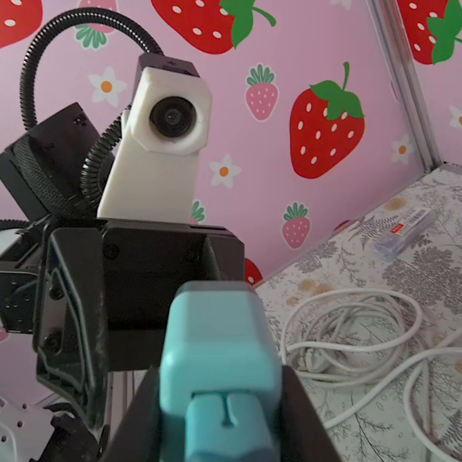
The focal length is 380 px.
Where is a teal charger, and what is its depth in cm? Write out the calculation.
Pixel: (218, 363)
Opposite edges: (159, 401), (280, 402)
Apparent size = √((280 − 159)² + (402 − 401)²) = 121 px
Physical size ≈ 2.4 cm
Depth = focal length × physical size / apparent size = 380 × 2.4 / 121 = 7.5 cm
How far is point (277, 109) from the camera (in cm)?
74.2
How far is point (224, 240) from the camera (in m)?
0.20
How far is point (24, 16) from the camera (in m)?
0.61
